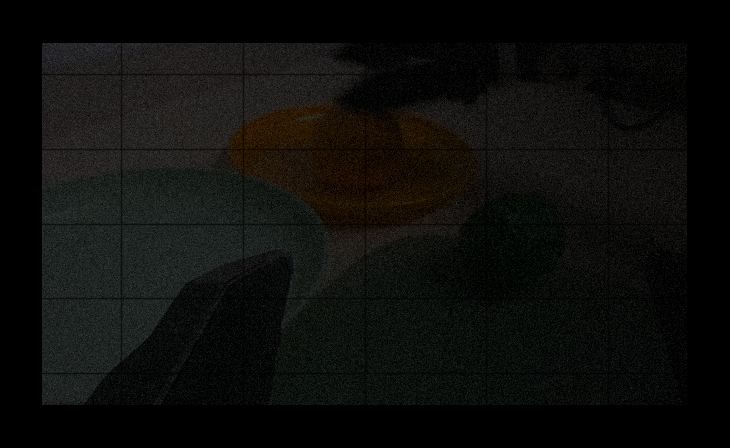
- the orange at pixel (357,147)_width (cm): 7
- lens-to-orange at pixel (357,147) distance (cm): 36
